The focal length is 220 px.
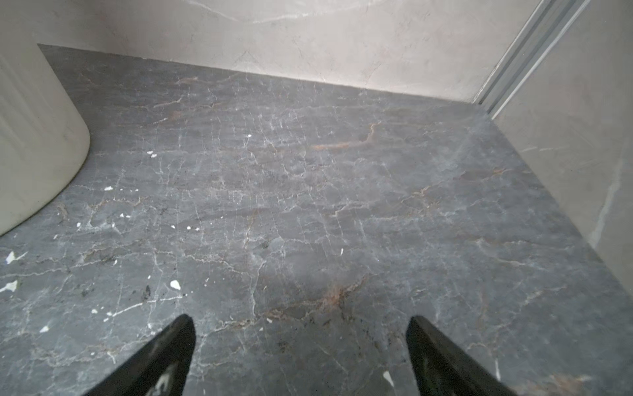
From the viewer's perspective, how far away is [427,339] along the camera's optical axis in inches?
3.14

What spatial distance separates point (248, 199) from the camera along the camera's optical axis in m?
0.221

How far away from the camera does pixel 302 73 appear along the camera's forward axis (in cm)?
40.1

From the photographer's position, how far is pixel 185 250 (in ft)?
0.601

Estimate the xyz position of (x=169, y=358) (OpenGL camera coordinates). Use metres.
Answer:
(-0.041, -0.047, -0.068)

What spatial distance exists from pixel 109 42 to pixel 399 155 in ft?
1.656

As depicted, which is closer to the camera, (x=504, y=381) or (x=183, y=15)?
(x=504, y=381)

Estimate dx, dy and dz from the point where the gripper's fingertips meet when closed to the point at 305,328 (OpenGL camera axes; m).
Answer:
(0.003, -0.037, -0.063)

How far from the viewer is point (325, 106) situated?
0.338m

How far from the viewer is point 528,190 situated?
0.267 m

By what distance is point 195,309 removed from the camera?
0.518 feet

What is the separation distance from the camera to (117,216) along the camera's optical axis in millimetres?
196

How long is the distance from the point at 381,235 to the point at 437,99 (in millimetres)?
308

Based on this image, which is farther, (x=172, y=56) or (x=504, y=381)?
(x=172, y=56)

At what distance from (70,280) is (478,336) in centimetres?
30.4

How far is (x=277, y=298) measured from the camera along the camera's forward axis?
0.168 metres

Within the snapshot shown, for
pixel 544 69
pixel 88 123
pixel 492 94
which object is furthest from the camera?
pixel 492 94

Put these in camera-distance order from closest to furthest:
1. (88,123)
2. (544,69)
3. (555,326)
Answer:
(555,326), (88,123), (544,69)

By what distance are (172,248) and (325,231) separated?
5.16 inches

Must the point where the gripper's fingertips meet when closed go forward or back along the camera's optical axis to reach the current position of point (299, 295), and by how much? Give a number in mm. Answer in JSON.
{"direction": "forward", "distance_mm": 76}

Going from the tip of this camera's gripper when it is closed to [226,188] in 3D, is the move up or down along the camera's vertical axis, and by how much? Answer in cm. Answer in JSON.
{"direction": "up", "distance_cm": 5.8}

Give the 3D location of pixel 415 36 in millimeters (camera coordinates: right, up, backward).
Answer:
(182, 242, -355)

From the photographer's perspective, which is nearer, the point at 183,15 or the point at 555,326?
the point at 555,326

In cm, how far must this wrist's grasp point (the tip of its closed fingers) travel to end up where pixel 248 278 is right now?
9.1

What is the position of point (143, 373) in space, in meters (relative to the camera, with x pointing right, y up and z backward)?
(-0.043, -0.045, -0.060)

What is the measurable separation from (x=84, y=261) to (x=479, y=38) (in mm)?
563

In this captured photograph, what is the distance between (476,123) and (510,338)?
0.982 ft
